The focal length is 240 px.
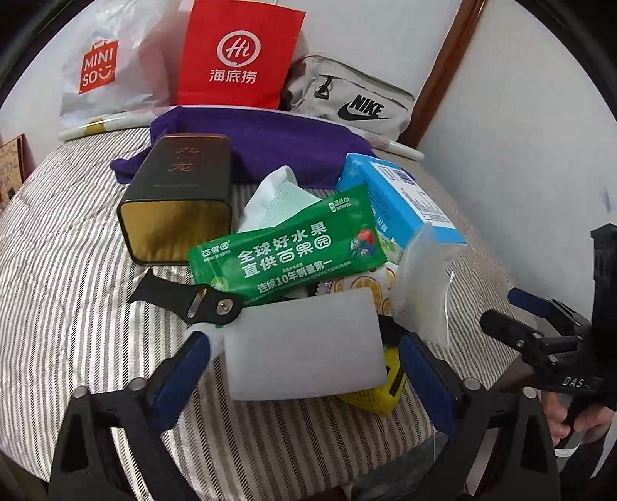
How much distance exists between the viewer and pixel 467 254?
32.6 centimetres

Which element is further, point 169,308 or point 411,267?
point 411,267

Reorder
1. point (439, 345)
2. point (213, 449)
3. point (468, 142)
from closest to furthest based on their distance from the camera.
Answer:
point (213, 449)
point (439, 345)
point (468, 142)

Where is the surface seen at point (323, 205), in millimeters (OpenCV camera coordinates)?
(11, -38, 144)

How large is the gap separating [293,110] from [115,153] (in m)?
0.401

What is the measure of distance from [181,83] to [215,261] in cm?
45.7

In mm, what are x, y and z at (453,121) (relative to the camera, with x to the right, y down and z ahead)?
(470, -463, 537)

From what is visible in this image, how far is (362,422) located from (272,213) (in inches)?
6.13

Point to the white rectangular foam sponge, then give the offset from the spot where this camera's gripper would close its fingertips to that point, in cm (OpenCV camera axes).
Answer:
[304, 347], offset (0.0, 0.3, -2.1)

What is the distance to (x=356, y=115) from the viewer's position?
45.8cm

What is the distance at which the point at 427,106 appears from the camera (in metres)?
0.583

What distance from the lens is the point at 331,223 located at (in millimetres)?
146

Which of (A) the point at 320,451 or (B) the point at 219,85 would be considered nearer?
(A) the point at 320,451

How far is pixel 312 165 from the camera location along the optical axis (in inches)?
10.47

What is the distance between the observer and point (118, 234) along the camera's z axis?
166mm

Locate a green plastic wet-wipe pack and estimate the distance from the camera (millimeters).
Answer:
[289,253], 145 millimeters

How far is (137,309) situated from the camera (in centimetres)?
13.5

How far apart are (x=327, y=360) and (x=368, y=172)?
0.208 m

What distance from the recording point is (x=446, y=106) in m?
0.540
